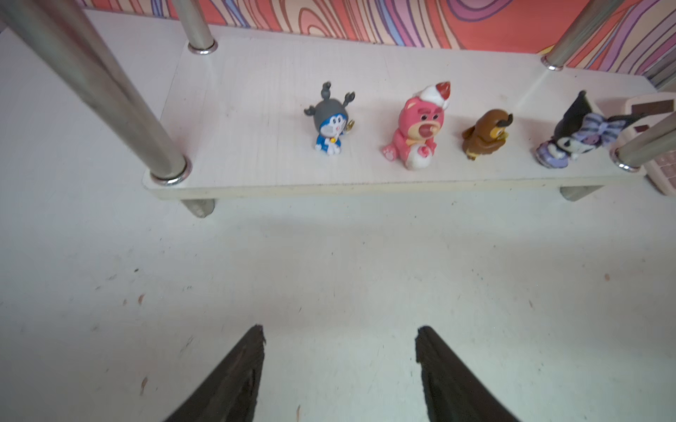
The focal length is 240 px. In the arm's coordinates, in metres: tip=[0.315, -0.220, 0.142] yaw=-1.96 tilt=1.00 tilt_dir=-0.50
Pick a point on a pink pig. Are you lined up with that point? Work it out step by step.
Pink pig: pixel (412, 147)
Where the gripper would land if lowered vertically: (316, 346)
Gap right in the picture ≈ 0.070 m
Gap up in the picture ≈ 0.139 m
Picture right, in the arm's axes = (cos(yaw), sin(yaw)) = (cos(-1.96), sin(-1.96)) = (-0.379, -0.925)
Picture up, in the arm's axes = (-sin(yaw), cos(yaw)) = (0.925, -0.379)
Move = gap right × picture right + gap up × picture up = 0.070 × (-0.379, -0.925) + 0.139 × (0.925, -0.379) = (0.102, -0.117) m
Goal = tip + move = (0.315, -0.220) + (0.102, -0.117) = (0.417, -0.337) m
Length of the move = √(0.102² + (-0.117)²) = 0.155 m
Lined up (within 0.02 m)? 0.155 ≥ 0.02, so no
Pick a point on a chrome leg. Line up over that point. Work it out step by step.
Chrome leg: pixel (200, 207)
Where the gripper would land if lowered vertically: (316, 346)
Gap right in the picture ≈ -0.120 m
Gap up in the picture ≈ 0.113 m
Picture right, in the arm's axes = (cos(yaw), sin(yaw)) = (cos(-1.96), sin(-1.96)) = (-0.379, -0.925)
Picture up, in the arm's axes = (-sin(yaw), cos(yaw)) = (0.925, -0.379)
Move = gap right × picture right + gap up × picture up = -0.120 × (-0.379, -0.925) + 0.113 × (0.925, -0.379) = (0.150, 0.068) m
Goal = tip + move = (0.315, -0.220) + (0.150, 0.068) = (0.465, -0.152) m
Length of the move = √(0.150² + 0.068²) = 0.165 m
Lined up before moving (within 0.02 m)? 0.165 ≥ 0.02, so no
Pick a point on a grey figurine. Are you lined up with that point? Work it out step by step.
Grey figurine: pixel (329, 113)
Where the gripper would land if lowered vertically: (316, 346)
Gap right in the picture ≈ -0.004 m
Gap up in the picture ≈ 0.150 m
Picture right, in the arm's axes = (cos(yaw), sin(yaw)) = (cos(-1.96), sin(-1.96)) = (-0.379, -0.925)
Picture up, in the arm's axes = (-sin(yaw), cos(yaw)) = (0.925, -0.379)
Move = gap right × picture right + gap up × picture up = -0.004 × (-0.379, -0.925) + 0.150 × (0.925, -0.379) = (0.140, -0.053) m
Goal = tip + move = (0.315, -0.220) + (0.140, -0.053) = (0.455, -0.273) m
Length of the move = √(0.140² + (-0.053)²) = 0.150 m
Lined up (within 0.02 m)? 0.150 ≥ 0.02, so no
